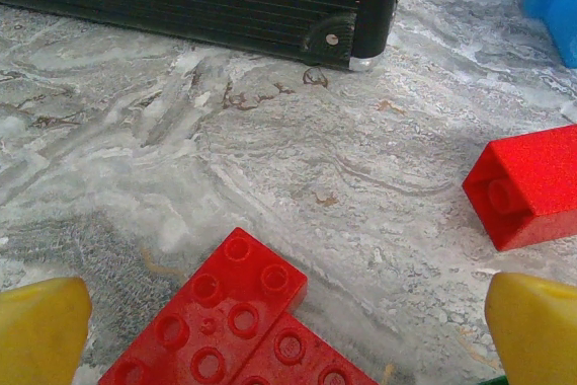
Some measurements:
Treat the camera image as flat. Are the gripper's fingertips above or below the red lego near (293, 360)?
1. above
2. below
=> 1
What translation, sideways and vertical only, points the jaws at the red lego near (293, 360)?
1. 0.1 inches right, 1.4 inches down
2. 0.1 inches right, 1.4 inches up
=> 1
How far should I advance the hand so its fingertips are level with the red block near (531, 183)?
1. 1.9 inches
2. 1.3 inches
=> 1
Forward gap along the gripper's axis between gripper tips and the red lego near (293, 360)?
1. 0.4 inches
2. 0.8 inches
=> 1
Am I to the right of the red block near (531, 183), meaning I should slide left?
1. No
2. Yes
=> 1
